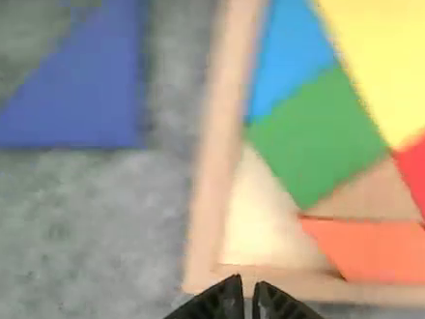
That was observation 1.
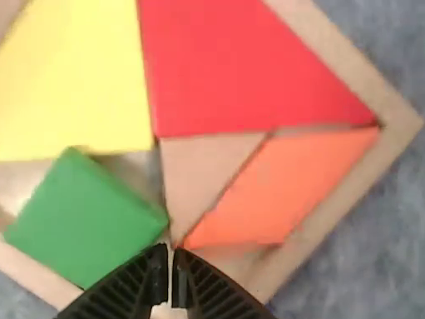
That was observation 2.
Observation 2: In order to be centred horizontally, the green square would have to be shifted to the right.
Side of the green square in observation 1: right.
